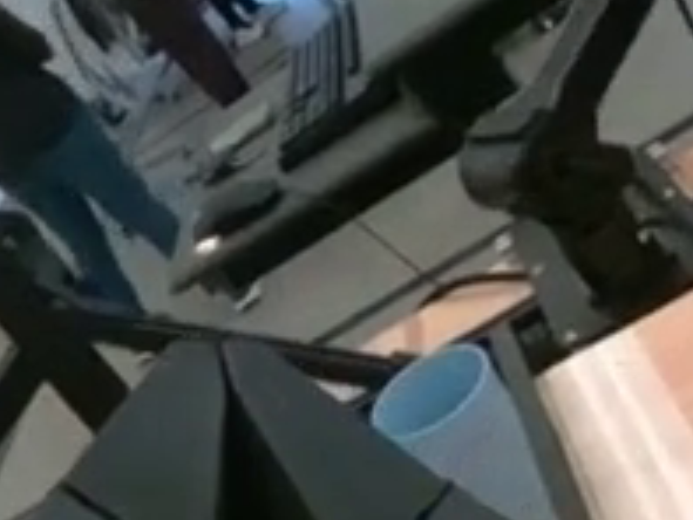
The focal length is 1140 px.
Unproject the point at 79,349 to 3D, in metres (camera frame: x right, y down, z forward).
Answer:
(-0.198, 0.066, 0.824)

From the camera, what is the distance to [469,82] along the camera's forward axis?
4.015 ft

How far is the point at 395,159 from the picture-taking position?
4.041 ft

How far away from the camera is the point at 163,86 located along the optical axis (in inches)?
203.64

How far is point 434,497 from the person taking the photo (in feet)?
0.252

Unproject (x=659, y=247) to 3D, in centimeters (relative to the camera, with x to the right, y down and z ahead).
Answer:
(20.8, -1.0, 83.8)

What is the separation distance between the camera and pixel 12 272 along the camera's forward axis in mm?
799

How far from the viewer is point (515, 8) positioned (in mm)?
1184

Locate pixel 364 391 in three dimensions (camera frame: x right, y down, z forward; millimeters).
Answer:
(8, 100, 899)

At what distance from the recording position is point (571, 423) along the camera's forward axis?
0.519m

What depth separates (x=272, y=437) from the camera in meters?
0.086

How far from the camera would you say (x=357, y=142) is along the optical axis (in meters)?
1.272
